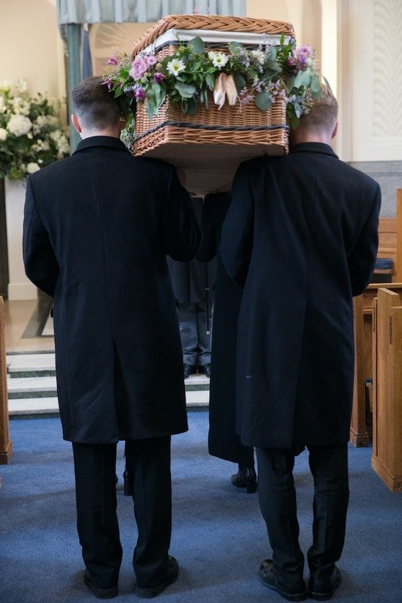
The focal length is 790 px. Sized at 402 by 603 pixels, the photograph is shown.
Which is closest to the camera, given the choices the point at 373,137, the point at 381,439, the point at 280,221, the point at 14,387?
the point at 280,221

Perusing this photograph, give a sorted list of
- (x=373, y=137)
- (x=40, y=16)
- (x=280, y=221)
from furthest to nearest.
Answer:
(x=40, y=16) → (x=373, y=137) → (x=280, y=221)

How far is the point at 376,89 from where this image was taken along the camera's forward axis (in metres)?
7.39

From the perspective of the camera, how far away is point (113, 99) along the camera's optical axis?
8.61 feet

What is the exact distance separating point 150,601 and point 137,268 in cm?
116

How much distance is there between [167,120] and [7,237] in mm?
7036

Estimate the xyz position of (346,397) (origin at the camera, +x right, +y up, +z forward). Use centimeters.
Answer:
(49, -32, 267)

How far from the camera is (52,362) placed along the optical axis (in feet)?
19.5

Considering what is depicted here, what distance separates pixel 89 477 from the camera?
2.72 m

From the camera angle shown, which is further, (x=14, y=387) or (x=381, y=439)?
(x=14, y=387)

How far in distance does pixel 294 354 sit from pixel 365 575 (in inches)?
37.7

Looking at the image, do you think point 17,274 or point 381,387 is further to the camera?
point 17,274

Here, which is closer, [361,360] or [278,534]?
[278,534]

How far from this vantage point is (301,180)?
2562 mm

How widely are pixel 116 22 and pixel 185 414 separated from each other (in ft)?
16.2

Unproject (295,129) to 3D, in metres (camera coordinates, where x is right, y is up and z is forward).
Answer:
(0.31, 0.57, 2.62)

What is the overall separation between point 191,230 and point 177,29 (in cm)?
68

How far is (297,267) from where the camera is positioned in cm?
257

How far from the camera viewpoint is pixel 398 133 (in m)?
7.39

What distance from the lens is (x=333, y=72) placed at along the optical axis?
24.8 feet

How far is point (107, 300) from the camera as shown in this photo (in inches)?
103

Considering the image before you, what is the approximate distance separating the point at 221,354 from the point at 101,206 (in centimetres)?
110

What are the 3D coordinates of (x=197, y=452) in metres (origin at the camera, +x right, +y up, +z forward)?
(-0.02, -0.85, 4.49)
